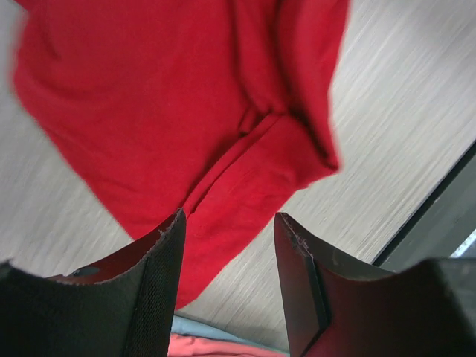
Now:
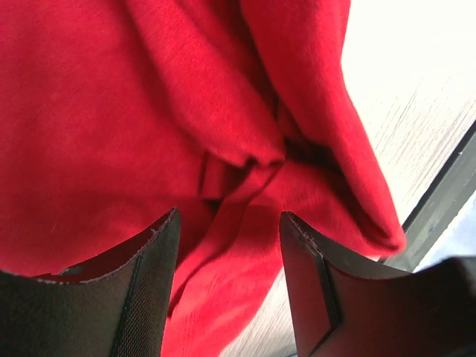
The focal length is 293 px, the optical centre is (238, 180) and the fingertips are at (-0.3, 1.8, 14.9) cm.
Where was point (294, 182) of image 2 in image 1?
[289, 125]
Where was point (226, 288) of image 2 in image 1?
[231, 213]
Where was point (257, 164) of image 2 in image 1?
[271, 112]
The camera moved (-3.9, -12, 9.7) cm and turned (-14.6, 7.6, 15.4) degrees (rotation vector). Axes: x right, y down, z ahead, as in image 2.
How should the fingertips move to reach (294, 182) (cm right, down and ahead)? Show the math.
In image 1: (289, 125)
Lens distortion: small
With the camera's turn undone = (289, 125) rotated by (14.6, -7.6, -15.4) degrees = (224, 36)
Disparity in y = 36 - 182 = -146 px
Pixels from centre = 36 - 180 = -144 px
Depth = (focal length * move down - pixels from centre * move ahead) / disparity = (293 * (-12) - (-144) * 9.7) / (-146) = (-3516 - (-1396.8)) / (-146) = -2119.2 / (-146) = 14.5 cm
Right of the camera = (x - centre x) * depth / focal length = (294 - 238) * 14.5 / 293 = 2.8 cm
Down from the camera = (y - centre y) * depth / focal length = (182 - 180) * 14.5 / 293 = 0.1 cm
From the fingertips = (right, down, depth) - fingertips = (2.8, 0.1, 14.5) - (-0.3, 1.8, 14.9) = (3.1, -1.7, -0.4) cm
Between the fingers? maybe
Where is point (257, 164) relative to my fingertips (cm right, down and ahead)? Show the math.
In image 1: (271, 112)
Lens distortion: small
With the camera's turn undone = (271, 112) rotated by (14.6, -7.6, -15.4) degrees = (202, 26)
Disparity in y = 26 - 164 = -138 px
Pixels from centre = 26 - 180 = -154 px
Depth = (focal length * move down - pixels from centre * move ahead) / disparity = (293 * (-12) - (-154) * 9.7) / (-138) = (-3516 - (-1493.8)) / (-138) = -2022.2 / (-138) = 14.7 cm
Right of the camera = (x - centre x) * depth / focal length = (257 - 238) * 14.7 / 293 = 1.0 cm
Down from the camera = (y - centre y) * depth / focal length = (164 - 180) * 14.7 / 293 = -0.8 cm
From the fingertips = (right, down, depth) - fingertips = (1.0, -0.8, 14.7) - (-0.3, 1.8, 14.9) = (1.3, -2.6, -0.2) cm
Between the fingers? no
